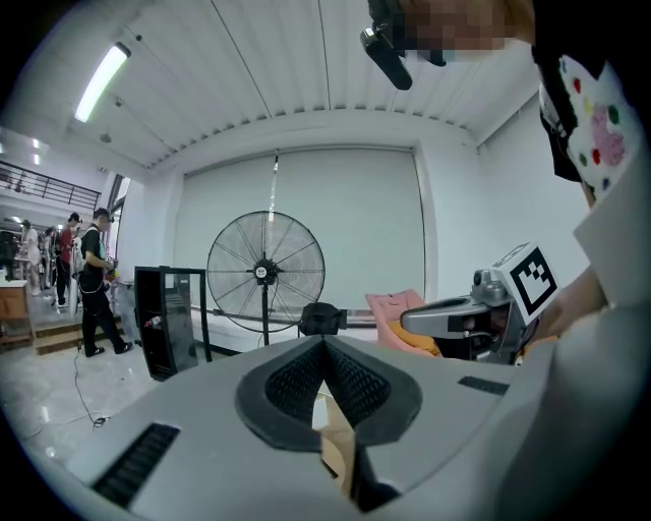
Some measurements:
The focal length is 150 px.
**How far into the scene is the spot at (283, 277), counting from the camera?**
101.2 centimetres.

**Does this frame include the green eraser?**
No.

